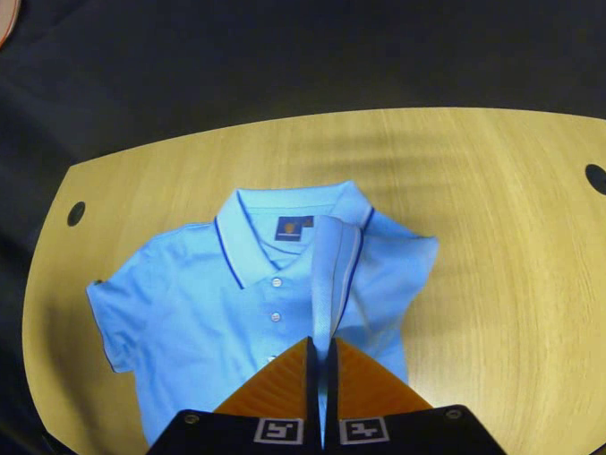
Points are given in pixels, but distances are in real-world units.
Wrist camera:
- How far apart, point to point, are pixel (205, 301) and pixel (268, 425)? Reply in plain English.
- roughly 23.9 centimeters
- Which has the larger depth value, pixel (268, 425) or pixel (396, 210)? Reply in plain English.
- pixel (396, 210)
- quick q: pixel (205, 301) under 60 centimeters from the cam? Write 1 for yes and 0 for no.
- 1
- Does pixel (297, 424) lie farther from the camera than pixel (163, 288)? Write 1 for yes and 0 for no.
- 0
